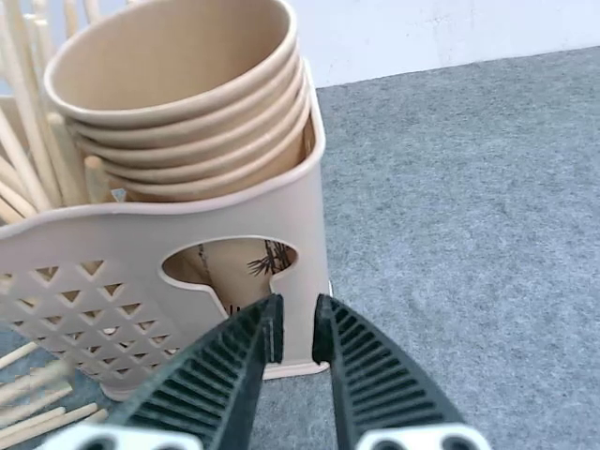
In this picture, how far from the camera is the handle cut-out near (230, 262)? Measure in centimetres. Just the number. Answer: 16.0
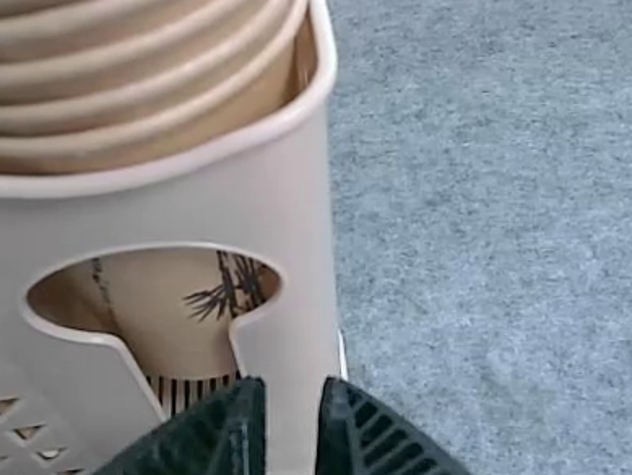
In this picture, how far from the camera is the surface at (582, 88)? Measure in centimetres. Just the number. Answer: 37.4
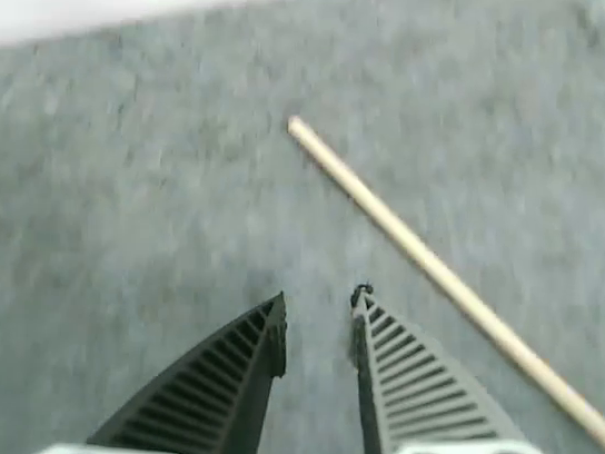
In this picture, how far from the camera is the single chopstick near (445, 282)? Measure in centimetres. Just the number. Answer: 16.9
